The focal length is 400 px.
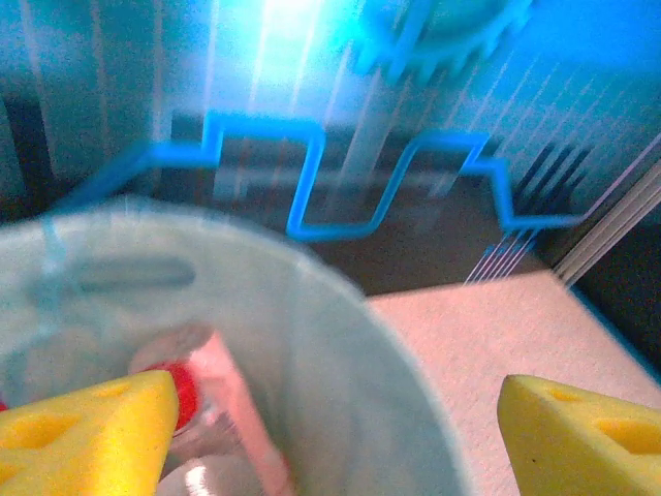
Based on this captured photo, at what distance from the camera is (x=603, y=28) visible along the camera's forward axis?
0.433 meters

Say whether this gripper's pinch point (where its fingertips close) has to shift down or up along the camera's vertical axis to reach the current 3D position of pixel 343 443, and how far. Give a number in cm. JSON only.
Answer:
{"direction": "down", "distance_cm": 8.8}

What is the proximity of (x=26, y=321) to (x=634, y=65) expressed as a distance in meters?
0.665

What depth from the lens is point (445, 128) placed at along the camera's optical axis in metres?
0.451

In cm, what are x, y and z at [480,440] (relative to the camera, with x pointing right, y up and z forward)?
(19.6, -25.2, 52.0)

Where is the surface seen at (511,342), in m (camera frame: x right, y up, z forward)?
(0.303, -0.159, 0.669)

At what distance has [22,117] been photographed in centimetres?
28.2

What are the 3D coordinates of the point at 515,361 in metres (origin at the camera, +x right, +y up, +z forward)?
(0.298, -0.183, 0.642)

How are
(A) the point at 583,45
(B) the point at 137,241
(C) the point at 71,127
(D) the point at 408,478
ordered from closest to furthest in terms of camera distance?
(D) the point at 408,478
(B) the point at 137,241
(C) the point at 71,127
(A) the point at 583,45

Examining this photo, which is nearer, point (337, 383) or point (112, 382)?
point (112, 382)

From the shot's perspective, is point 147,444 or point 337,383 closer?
point 147,444

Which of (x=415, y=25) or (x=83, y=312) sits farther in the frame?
(x=415, y=25)

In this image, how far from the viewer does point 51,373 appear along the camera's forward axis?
25.2cm

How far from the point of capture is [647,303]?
0.743 meters

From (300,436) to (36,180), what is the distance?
0.286m

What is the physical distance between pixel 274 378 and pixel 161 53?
24.6cm

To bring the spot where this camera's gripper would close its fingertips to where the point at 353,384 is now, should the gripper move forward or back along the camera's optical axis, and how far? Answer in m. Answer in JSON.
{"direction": "forward", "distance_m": 0.133}

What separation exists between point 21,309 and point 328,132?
285mm

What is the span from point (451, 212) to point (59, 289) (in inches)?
18.93

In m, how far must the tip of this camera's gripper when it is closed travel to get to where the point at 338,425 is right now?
0.175

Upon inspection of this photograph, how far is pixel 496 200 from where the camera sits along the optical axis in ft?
1.943

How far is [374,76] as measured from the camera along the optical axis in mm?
370

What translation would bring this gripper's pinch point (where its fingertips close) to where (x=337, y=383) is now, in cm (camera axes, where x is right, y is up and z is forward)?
(0.3, -4.6, 14.3)

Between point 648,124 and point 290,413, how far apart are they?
66.8 centimetres

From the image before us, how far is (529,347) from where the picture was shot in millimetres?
673

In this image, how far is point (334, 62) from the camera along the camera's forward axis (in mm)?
345

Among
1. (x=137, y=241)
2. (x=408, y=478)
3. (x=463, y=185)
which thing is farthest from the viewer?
(x=463, y=185)
